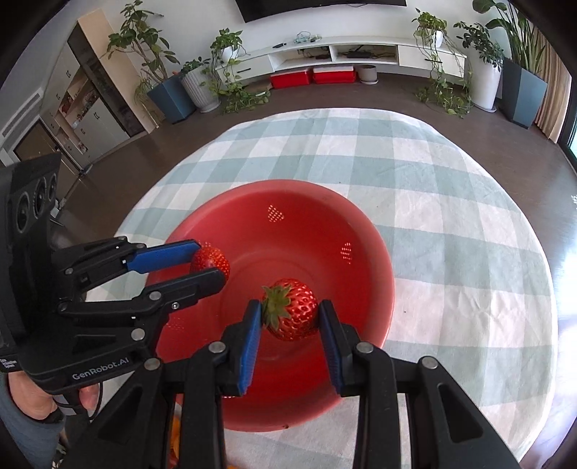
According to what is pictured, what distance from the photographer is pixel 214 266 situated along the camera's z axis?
135 mm

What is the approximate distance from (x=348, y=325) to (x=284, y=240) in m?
0.13

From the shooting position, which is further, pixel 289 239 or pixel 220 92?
pixel 220 92

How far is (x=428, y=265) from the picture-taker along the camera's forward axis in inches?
6.75

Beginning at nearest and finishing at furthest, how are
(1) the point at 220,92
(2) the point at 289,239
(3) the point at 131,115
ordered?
1. (2) the point at 289,239
2. (1) the point at 220,92
3. (3) the point at 131,115

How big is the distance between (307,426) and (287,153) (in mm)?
322

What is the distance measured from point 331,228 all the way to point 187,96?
8.363ft

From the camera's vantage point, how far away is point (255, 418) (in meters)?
0.10

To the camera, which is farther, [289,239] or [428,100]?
[428,100]

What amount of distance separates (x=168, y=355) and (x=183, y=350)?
17 millimetres

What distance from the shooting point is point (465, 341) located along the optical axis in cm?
12.9

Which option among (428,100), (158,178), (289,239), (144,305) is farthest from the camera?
(158,178)

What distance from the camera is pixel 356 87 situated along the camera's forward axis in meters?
1.34

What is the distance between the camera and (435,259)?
0.563ft

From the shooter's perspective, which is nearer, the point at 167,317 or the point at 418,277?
the point at 167,317

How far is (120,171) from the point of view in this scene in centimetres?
190.4

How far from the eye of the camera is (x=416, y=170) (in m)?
0.23

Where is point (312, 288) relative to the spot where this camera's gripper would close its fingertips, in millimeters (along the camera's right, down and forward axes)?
(20, -4, 61)

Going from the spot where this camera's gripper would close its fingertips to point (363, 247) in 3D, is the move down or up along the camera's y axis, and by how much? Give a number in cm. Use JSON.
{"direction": "up", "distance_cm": 3.8}

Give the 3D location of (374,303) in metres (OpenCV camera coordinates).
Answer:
(0.050, 0.031, 0.120)

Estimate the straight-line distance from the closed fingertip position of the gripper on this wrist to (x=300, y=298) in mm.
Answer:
23

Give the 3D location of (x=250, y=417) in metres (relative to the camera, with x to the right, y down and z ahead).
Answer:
(-0.023, 0.096, 0.100)

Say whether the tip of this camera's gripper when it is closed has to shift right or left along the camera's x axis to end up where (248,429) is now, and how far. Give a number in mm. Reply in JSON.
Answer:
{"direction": "left", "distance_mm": 24}

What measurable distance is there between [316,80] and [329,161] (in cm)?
179.5

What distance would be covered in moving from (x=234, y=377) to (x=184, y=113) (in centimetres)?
261.2

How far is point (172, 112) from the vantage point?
1805 mm

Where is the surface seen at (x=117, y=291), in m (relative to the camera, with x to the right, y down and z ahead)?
(-0.257, 0.062, 0.254)
